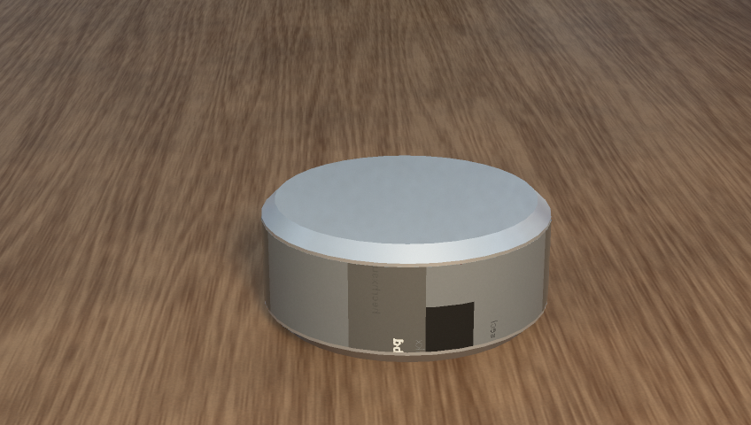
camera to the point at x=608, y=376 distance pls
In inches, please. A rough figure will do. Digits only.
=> 14
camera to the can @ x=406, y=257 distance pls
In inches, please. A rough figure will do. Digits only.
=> 14
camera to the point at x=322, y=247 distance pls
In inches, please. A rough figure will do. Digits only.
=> 14
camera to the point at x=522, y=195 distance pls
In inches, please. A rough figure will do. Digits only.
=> 15
